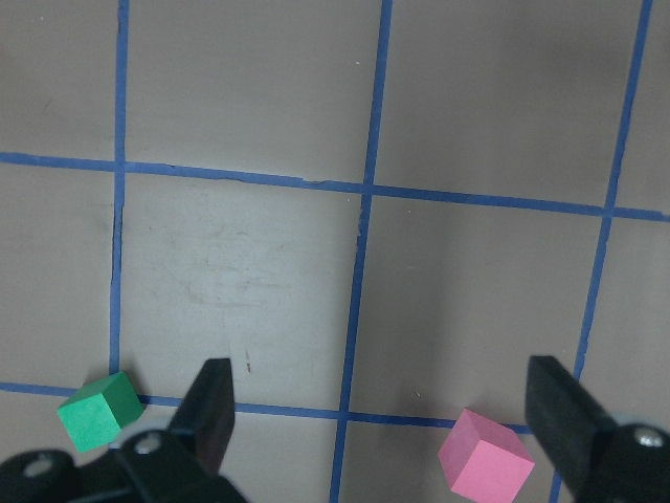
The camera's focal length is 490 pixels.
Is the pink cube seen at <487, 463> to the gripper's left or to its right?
My answer: right.

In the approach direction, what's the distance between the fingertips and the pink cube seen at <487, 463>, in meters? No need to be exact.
Roughly 0.27 meters.

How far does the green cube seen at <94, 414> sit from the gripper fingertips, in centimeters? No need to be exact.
The gap is 40 centimeters.

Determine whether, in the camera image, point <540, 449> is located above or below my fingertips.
In the camera image, point <540, 449> is below the fingertips.

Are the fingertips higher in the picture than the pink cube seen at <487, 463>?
Yes.

